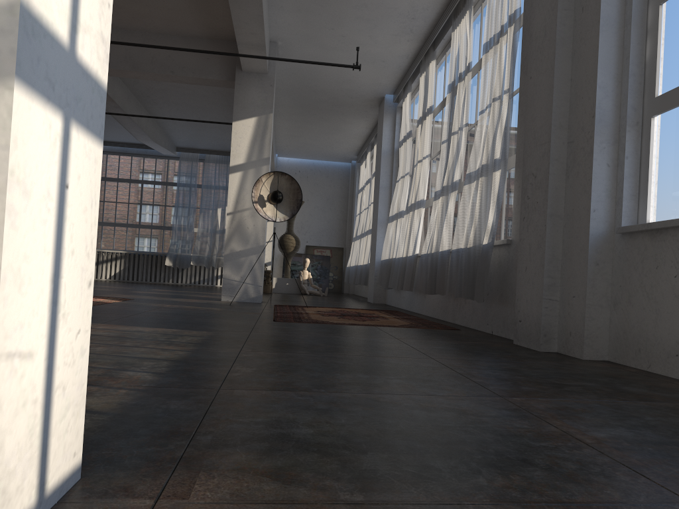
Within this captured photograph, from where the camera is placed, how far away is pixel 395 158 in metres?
11.2

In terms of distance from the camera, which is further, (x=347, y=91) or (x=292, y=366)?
(x=347, y=91)

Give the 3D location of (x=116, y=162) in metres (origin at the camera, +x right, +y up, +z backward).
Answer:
(-7.22, 3.04, -17.07)

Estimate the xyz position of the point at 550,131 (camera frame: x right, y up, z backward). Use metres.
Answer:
(1.33, 0.97, -4.20)

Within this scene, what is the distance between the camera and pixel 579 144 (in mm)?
4032

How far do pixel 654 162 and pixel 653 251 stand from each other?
72cm

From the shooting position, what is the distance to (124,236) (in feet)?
56.0

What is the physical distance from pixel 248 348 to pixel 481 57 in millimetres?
4738

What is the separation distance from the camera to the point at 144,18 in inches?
328

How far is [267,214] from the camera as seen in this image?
27.5ft

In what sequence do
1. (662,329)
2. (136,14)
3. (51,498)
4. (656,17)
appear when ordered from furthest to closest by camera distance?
(136,14), (656,17), (662,329), (51,498)

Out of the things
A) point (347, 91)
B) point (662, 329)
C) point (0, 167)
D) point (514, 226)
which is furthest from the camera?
point (347, 91)

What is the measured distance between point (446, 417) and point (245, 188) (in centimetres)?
740

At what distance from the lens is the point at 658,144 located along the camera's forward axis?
11.9 feet

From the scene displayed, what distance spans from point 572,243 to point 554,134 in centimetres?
81

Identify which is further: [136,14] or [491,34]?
[136,14]

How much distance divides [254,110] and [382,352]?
6.26m

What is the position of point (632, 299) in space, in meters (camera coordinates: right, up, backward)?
(1.64, -0.20, -3.60)

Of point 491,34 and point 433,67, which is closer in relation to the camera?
point 491,34

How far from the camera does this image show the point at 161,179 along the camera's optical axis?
679 inches

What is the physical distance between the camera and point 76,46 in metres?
1.03

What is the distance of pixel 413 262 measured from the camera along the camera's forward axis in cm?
817

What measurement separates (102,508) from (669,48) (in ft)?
12.7
